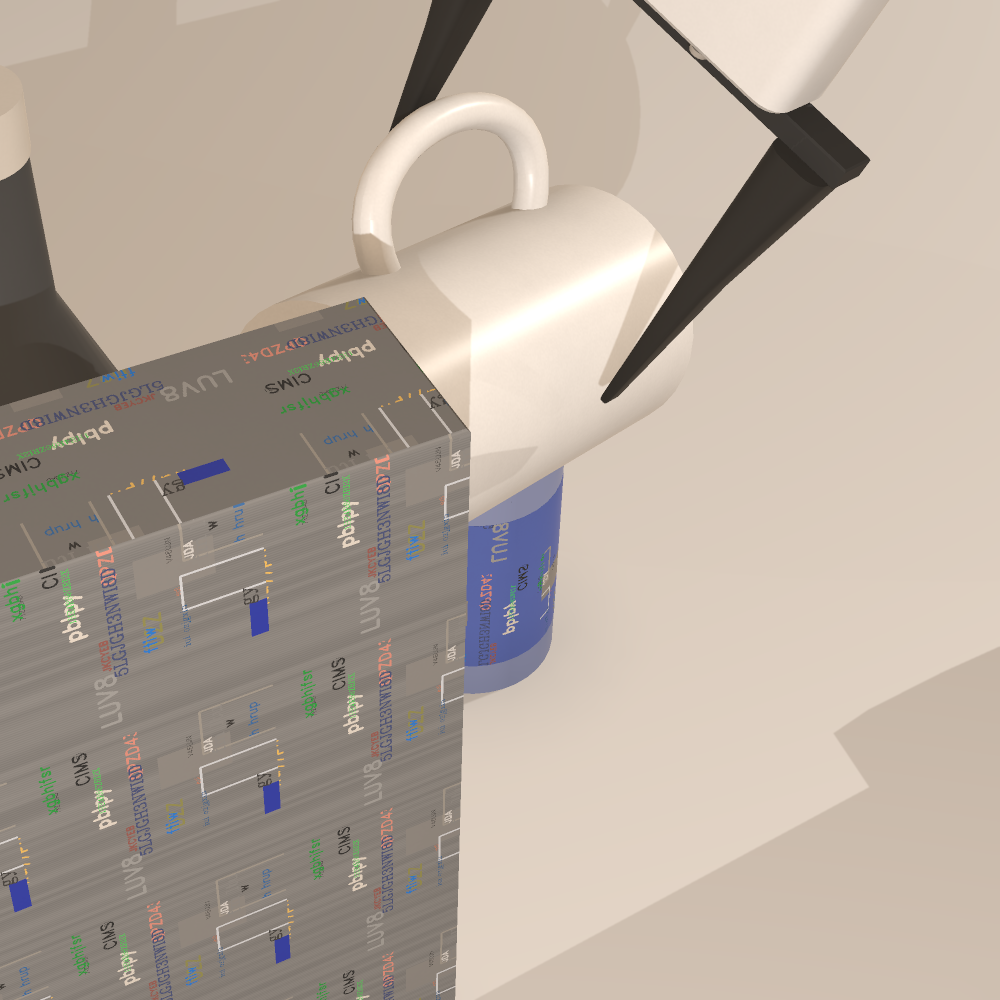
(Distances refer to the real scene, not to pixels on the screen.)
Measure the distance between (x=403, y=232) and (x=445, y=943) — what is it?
48.2 centimetres

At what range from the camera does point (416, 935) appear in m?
0.55

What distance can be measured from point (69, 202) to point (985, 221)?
1.415 ft

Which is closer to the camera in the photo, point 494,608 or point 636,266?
point 636,266

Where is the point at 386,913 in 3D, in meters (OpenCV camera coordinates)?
(-0.029, 0.105, 0.536)

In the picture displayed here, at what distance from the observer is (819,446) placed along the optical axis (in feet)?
2.87

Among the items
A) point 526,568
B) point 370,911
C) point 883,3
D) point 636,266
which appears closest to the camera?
point 883,3

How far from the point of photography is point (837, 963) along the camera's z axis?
68.9 cm

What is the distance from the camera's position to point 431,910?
1.791 feet

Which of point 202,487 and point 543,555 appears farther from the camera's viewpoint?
point 543,555

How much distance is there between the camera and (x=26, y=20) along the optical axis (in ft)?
3.61

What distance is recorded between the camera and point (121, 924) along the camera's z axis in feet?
1.59

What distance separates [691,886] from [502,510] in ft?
0.47

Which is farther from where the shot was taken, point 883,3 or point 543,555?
point 543,555

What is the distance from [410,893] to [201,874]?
2.68 inches

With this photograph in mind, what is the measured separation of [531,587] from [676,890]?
0.12m

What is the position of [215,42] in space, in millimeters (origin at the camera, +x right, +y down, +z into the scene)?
(-147, -237, 1090)

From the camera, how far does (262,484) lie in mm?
423

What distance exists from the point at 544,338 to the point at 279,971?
17.4 cm

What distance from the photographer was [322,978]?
54.1 cm

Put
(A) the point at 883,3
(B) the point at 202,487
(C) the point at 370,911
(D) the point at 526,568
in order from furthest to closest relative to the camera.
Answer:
(D) the point at 526,568 → (C) the point at 370,911 → (A) the point at 883,3 → (B) the point at 202,487

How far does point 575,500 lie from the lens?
847 millimetres

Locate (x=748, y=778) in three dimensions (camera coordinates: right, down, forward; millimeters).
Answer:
(88, 99, 745)
